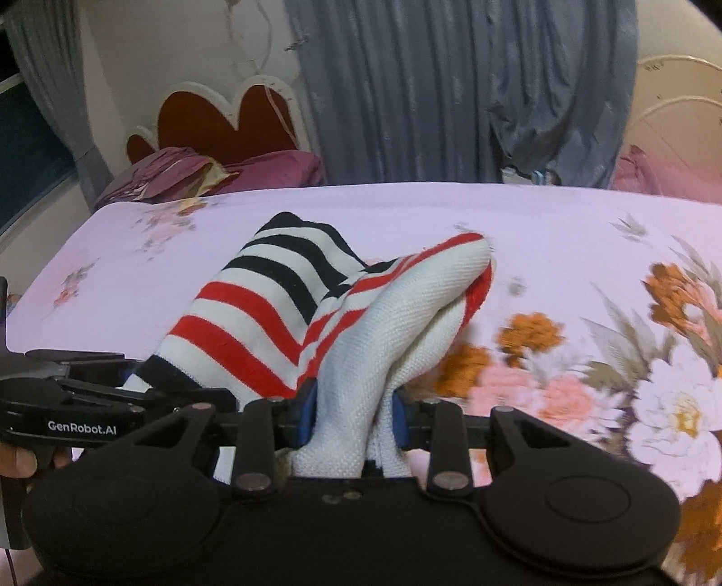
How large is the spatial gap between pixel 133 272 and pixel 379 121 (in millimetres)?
1236

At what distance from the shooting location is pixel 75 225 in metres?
1.58

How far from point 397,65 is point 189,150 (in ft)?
3.62

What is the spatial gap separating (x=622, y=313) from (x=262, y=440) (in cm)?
33.1

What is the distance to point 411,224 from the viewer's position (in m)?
0.41

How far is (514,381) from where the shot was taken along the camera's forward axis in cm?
23.2

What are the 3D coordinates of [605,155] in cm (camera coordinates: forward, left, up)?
(94.5, -98.8, 60.7)

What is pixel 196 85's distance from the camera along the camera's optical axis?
139.6cm

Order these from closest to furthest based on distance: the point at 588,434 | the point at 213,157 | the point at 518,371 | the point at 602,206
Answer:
the point at 588,434 < the point at 518,371 < the point at 602,206 < the point at 213,157

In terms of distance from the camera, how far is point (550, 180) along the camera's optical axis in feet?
3.60

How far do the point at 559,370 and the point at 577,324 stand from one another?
0.06 meters

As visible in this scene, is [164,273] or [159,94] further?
[159,94]

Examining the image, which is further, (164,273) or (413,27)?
(413,27)

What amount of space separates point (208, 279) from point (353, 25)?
1.31m

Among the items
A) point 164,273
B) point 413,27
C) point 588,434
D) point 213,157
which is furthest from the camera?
point 213,157

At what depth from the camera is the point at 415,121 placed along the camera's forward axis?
4.155 feet

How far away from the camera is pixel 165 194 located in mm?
1265

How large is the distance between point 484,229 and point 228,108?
5.468 feet

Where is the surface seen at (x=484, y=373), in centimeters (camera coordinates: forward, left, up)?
(24.4, -10.1, -5.0)

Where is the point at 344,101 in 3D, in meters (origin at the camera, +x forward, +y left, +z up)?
(1.287, 0.045, 0.923)

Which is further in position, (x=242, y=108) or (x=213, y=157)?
(x=213, y=157)

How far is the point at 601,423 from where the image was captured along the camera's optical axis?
190 mm

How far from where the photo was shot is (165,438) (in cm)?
7.3
